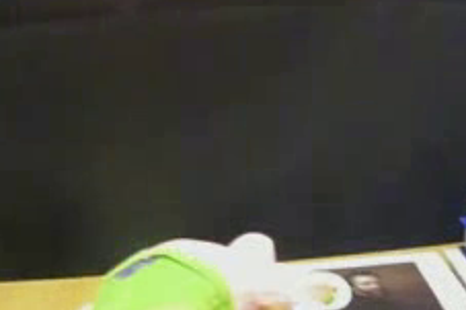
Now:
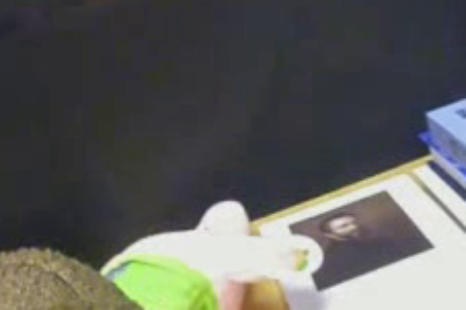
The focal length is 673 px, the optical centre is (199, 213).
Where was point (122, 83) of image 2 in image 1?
[190, 95]
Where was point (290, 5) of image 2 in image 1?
[372, 62]
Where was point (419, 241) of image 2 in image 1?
out of view
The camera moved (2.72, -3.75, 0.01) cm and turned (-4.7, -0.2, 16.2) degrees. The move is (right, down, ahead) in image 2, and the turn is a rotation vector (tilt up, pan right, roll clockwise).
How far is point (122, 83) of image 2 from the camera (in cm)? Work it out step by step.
Same point in image 1: (190, 95)
Lens distortion: too large to triangulate
Depth by eye ~ 74.2 cm
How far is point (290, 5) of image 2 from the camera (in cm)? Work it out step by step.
Same point in image 1: (372, 62)
Lens distortion: too large to triangulate
Depth by eye ~ 71.9 cm
